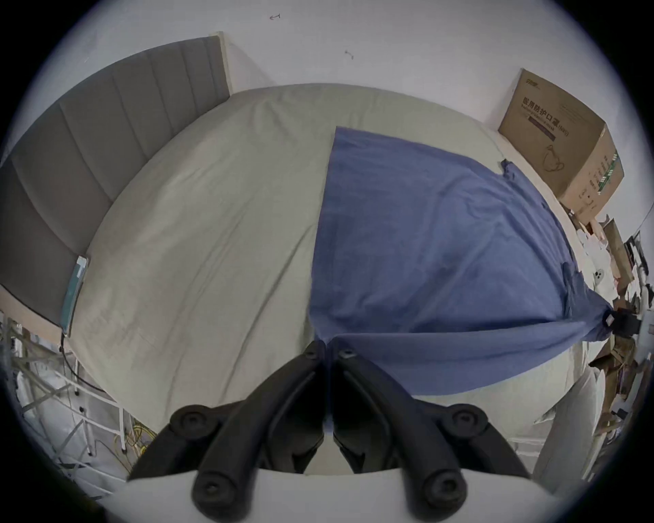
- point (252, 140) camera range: 0.324 metres
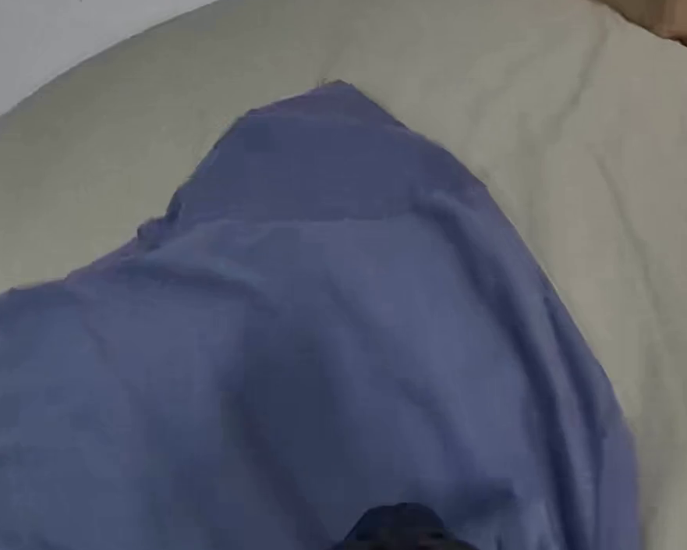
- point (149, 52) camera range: 0.682 metres
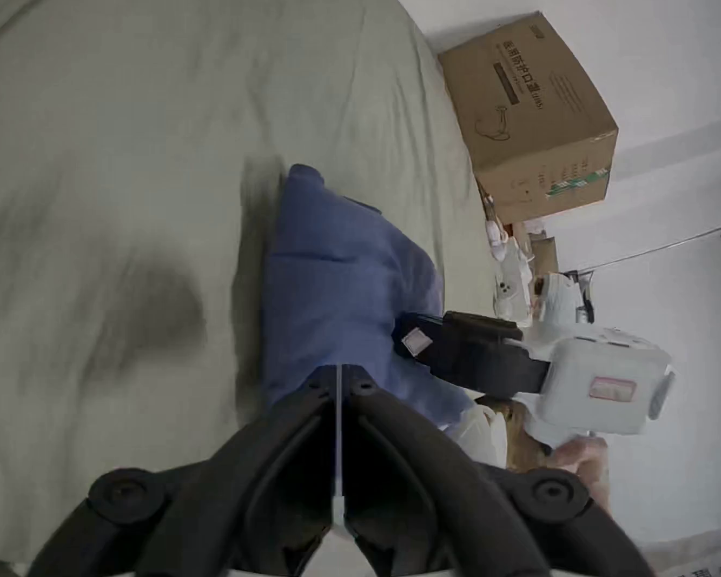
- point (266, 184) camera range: 0.179 metres
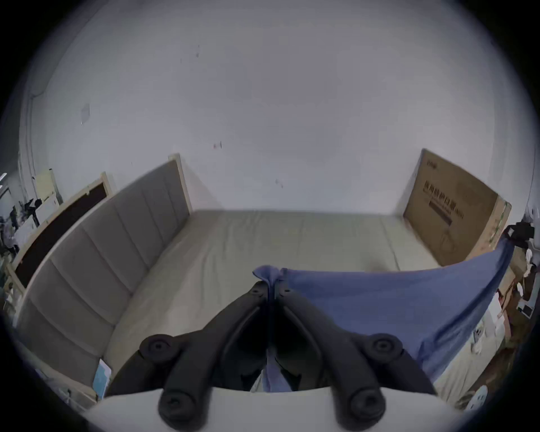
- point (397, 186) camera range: 0.804 metres
